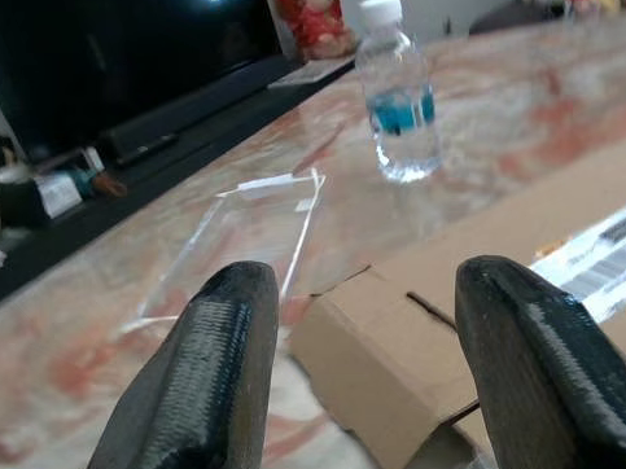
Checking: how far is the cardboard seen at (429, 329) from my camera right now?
0.232 metres.
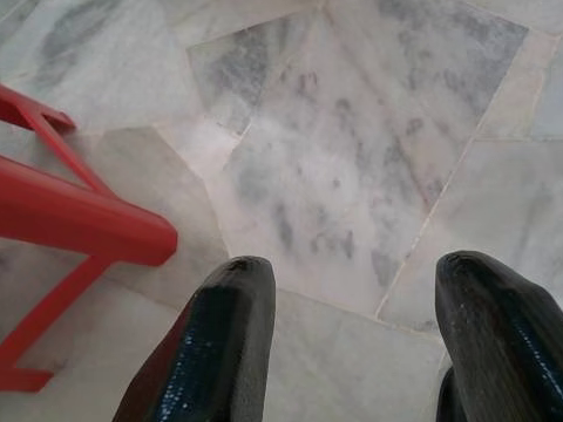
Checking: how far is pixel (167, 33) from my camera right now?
0.861 metres.
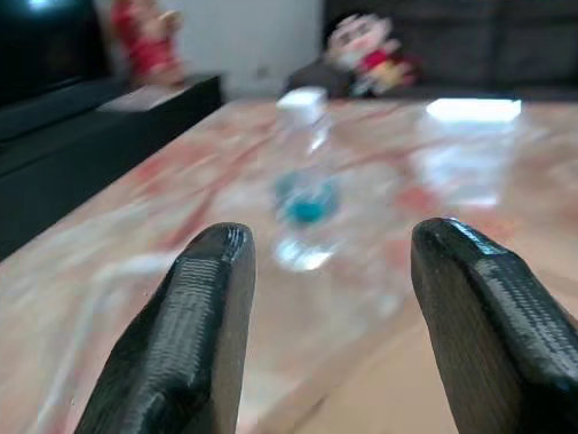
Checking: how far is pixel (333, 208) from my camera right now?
0.372 metres.
